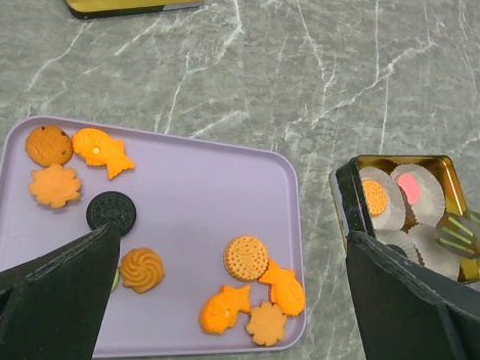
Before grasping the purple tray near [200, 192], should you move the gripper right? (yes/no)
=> no
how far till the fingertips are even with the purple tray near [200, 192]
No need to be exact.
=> 19 cm along the approach axis.
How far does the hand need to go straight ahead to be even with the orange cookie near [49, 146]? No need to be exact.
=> 19 cm from the fingertips.
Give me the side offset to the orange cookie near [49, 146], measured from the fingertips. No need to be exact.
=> Best guess: 18 cm to the left.
